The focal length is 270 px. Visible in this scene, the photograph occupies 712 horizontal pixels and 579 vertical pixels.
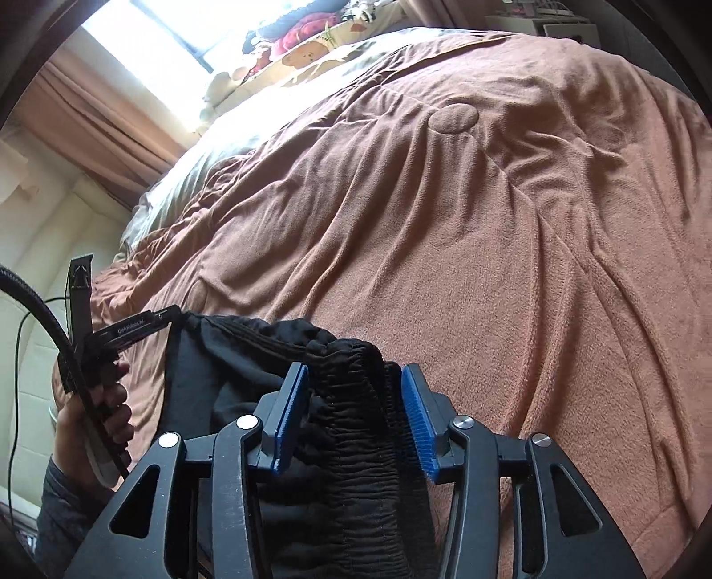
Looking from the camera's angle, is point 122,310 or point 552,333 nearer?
point 552,333

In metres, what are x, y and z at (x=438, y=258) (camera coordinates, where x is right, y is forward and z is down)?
(0.058, 0.197, -0.036)

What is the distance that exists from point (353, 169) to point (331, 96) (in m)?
0.396

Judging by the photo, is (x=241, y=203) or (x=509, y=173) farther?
(x=241, y=203)

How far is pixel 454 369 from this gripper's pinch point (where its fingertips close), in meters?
0.059

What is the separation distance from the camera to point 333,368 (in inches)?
5.05

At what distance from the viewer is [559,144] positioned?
0.169m

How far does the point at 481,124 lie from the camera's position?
0.217 m

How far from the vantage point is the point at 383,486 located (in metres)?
0.099

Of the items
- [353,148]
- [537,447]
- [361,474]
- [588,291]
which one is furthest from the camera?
[353,148]

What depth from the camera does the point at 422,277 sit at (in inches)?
7.69

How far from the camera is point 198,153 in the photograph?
0.740 metres

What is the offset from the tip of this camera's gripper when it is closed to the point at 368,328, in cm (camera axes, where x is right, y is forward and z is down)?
(0.7, 7.0, -2.2)

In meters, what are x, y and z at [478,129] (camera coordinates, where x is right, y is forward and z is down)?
(0.118, 0.218, -0.174)

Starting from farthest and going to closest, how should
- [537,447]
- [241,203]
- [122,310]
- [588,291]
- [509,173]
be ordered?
1. [122,310]
2. [241,203]
3. [509,173]
4. [588,291]
5. [537,447]

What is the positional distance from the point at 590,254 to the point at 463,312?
95 mm

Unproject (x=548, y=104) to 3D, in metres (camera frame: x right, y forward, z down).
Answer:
(0.197, 0.182, -0.209)

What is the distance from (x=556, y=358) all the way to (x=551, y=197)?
0.122m

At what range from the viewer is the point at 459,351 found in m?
0.156

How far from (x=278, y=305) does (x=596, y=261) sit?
26.2 cm

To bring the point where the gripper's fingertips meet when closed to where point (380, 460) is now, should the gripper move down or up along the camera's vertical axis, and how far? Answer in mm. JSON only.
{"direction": "down", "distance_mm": 27}

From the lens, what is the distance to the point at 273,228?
314 mm

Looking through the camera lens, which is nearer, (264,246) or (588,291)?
(588,291)

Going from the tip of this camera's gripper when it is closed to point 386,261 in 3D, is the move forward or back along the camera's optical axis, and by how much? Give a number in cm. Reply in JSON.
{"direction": "forward", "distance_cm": 8.8}

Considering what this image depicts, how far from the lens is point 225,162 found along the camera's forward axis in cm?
55.8

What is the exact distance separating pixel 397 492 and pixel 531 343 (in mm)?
103

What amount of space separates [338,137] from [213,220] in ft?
0.848
